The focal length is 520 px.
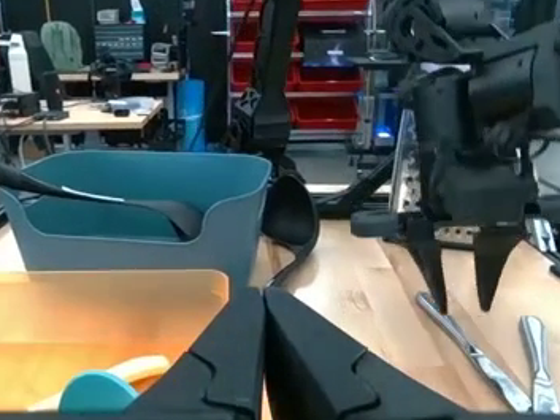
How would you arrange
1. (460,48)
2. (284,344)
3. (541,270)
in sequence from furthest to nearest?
(541,270), (460,48), (284,344)

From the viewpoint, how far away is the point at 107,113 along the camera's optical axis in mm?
2440

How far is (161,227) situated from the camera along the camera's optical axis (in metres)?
0.58

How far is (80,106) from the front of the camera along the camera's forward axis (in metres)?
2.60

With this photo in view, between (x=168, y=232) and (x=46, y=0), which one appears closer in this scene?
(x=168, y=232)

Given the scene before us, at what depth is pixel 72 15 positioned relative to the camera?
471.9 cm

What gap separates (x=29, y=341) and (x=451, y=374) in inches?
14.66

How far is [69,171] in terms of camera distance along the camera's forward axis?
60.8cm

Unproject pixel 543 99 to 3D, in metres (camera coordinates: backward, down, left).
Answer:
(-0.378, -0.076, -0.178)

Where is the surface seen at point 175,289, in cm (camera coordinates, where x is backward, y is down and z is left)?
(-45.7, 7.2, 9.6)

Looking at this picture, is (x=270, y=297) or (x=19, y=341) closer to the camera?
(x=270, y=297)

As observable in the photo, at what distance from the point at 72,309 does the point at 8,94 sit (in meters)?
2.52

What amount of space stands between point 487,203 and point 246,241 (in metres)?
0.23

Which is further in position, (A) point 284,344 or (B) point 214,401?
(A) point 284,344

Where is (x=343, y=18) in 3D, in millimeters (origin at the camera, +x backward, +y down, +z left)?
(-5266, -1903, -607)

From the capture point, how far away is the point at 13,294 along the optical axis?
44.5 cm

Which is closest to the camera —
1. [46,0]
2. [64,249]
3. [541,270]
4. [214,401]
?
[214,401]

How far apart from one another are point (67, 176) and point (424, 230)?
1.365ft

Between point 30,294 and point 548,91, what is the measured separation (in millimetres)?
447

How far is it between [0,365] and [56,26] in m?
4.75

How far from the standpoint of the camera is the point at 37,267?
485 millimetres

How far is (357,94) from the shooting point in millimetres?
5645

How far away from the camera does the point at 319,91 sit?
219.99 inches
